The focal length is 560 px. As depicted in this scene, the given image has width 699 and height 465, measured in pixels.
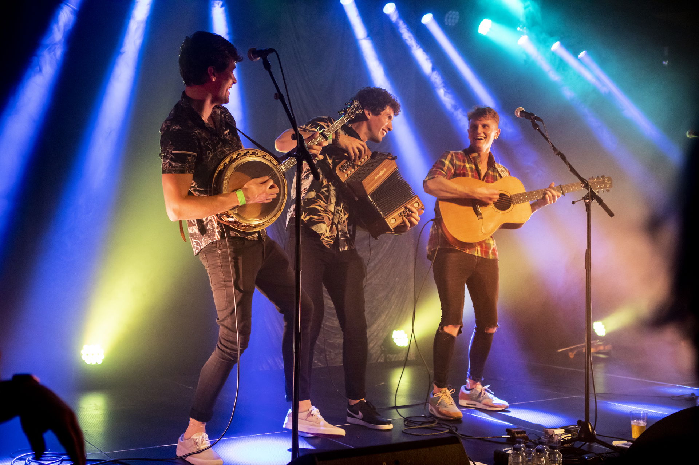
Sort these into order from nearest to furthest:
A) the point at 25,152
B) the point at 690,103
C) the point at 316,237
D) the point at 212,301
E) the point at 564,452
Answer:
the point at 564,452, the point at 316,237, the point at 25,152, the point at 212,301, the point at 690,103

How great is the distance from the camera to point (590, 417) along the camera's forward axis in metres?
3.99

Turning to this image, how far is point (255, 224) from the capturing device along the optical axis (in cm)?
293

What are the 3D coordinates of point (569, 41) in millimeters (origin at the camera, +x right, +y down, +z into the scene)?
(2983, -2590, 7633)

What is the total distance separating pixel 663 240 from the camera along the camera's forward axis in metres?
7.18

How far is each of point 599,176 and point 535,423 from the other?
1.81 metres

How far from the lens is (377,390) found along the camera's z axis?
16.8 feet

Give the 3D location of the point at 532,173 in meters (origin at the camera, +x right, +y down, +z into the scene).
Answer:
(2.43, -0.78, 7.47)

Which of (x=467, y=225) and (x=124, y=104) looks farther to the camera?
(x=124, y=104)

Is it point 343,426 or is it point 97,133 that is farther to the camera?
point 97,133

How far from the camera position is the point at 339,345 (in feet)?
21.2

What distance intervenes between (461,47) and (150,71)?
413cm

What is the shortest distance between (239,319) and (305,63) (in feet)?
14.0

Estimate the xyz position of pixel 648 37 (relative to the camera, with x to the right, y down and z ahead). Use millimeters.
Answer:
(3896, -2547, 7324)

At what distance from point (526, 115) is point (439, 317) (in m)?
4.20

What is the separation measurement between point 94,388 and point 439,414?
128 inches

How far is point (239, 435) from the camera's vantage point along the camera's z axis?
3.38 metres

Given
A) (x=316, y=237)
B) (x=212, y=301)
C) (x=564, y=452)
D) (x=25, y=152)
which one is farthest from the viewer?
(x=212, y=301)

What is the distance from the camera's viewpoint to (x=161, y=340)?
5.64 m

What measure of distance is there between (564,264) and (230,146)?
5680 mm

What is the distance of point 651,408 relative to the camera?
4332 millimetres

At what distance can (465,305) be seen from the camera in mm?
7375

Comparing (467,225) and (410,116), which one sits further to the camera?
(410,116)
